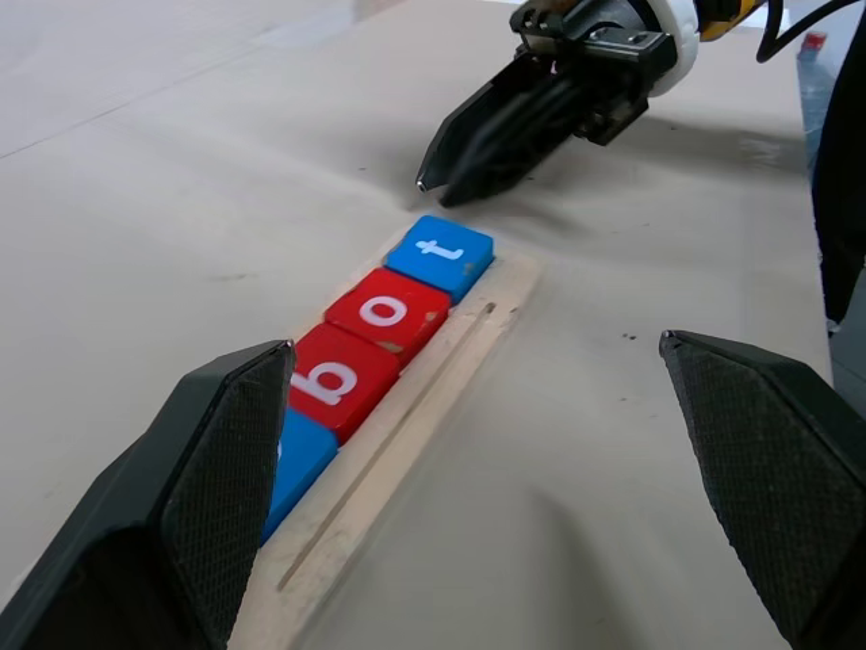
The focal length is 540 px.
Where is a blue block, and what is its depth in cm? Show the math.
Position in the image: (440, 253)
Opposite edges: (407, 234), (479, 275)
Span in pixels = √((479 − 407)² + (275 − 234)²) = 83 px
Actual span ≈ 3.2 cm
Depth = focal length × actual span / span in pixels = 540 × 3.2 / 83 = 20.8 cm
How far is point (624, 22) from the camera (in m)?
0.204
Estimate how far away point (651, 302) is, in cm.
19.3
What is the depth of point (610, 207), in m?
0.241
